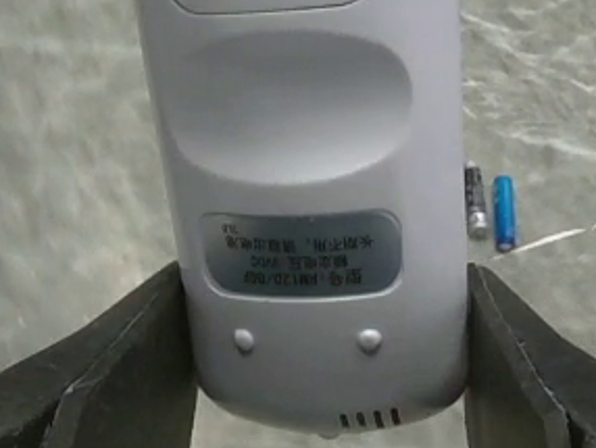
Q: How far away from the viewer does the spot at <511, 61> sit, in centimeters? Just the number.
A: 50.0
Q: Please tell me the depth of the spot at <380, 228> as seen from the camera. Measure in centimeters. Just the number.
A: 11.3
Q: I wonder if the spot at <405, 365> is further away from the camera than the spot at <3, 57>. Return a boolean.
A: false
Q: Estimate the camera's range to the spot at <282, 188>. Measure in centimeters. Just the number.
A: 11.2
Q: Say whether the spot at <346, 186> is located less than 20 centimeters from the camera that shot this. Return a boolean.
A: true
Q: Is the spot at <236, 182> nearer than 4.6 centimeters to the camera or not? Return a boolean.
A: false
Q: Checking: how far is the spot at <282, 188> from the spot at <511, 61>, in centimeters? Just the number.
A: 42.2
